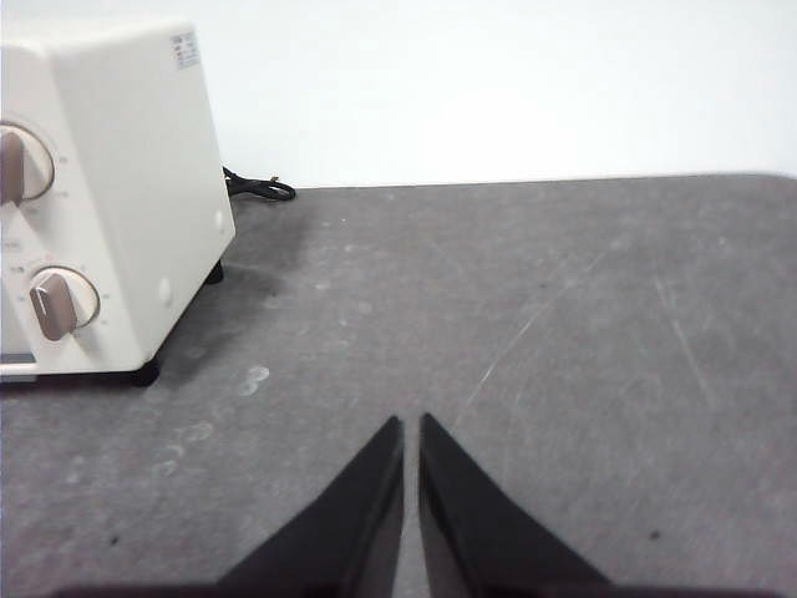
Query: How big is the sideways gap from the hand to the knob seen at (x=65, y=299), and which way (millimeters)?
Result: 182 millimeters left.
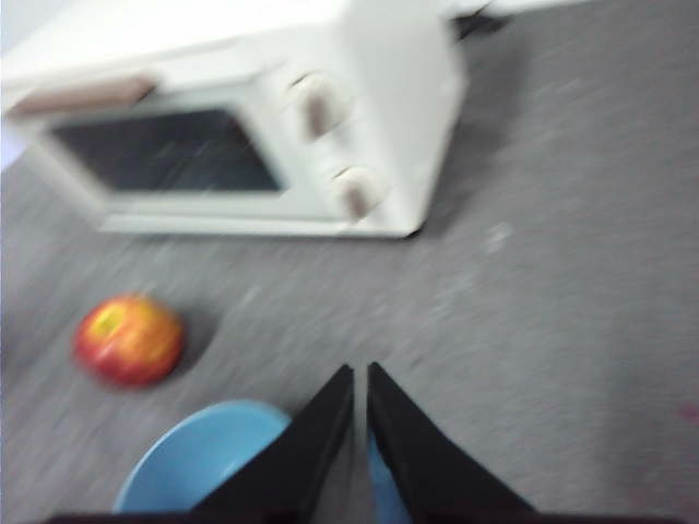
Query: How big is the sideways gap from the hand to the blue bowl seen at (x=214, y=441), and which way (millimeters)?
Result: 92 millimeters left.
